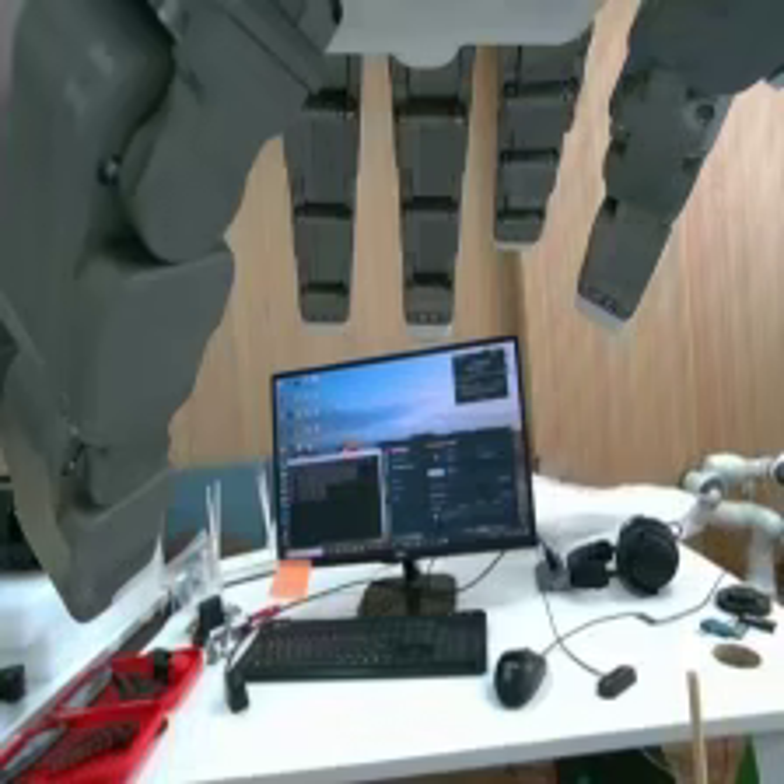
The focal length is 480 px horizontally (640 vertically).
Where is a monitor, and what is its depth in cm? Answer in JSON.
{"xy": [404, 460], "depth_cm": 100.1}
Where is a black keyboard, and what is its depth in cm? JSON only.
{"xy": [421, 645], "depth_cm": 81.7}
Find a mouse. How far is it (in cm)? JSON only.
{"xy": [519, 673], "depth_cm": 68.1}
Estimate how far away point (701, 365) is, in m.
2.44
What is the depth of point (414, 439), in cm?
100.0
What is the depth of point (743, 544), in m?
2.45
